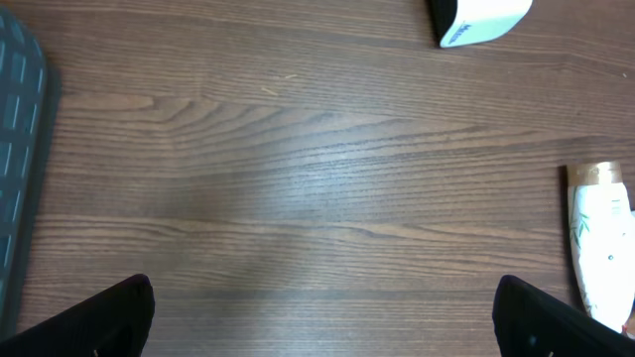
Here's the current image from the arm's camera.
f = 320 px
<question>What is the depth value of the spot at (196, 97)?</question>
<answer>About 331 mm</answer>
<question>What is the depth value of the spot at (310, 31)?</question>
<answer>About 354 mm</answer>
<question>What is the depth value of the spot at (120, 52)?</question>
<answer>About 322 mm</answer>
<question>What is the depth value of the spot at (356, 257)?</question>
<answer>About 348 mm</answer>
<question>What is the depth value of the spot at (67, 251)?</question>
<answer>About 304 mm</answer>
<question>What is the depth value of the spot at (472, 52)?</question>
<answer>About 386 mm</answer>
